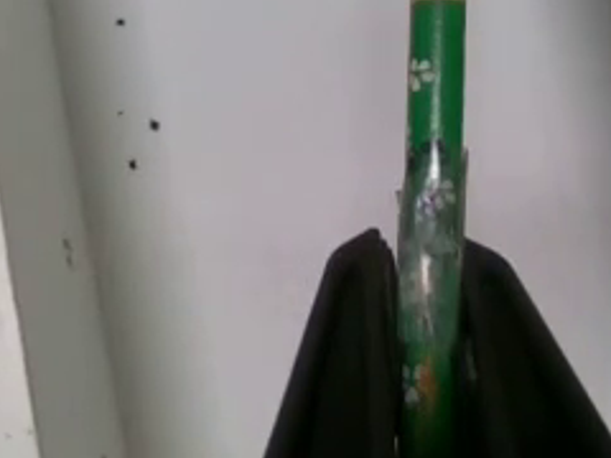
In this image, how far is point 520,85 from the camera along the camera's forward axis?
31.9cm

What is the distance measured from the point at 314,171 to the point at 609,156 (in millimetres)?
115

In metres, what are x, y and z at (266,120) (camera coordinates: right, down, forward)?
(-0.014, -0.039, 0.310)

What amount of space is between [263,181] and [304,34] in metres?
0.060

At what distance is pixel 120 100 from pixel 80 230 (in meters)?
0.060

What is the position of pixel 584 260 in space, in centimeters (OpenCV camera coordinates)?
(10.5, 1.2, 30.3)

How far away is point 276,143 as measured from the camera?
12.13 inches

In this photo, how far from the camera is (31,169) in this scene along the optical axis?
0.205 metres

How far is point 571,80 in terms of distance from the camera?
32.1 centimetres

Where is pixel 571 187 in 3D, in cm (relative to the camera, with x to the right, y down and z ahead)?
(10.2, -1.6, 31.0)

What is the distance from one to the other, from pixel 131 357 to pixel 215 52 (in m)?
0.117

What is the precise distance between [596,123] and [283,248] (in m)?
0.132

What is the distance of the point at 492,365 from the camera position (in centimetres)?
9.4

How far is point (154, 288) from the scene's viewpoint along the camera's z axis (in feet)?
0.972

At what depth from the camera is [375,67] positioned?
1.038 ft

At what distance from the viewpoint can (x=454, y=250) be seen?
103 mm

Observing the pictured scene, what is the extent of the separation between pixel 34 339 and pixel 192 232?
0.137 m

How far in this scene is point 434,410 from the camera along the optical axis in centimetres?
9.7
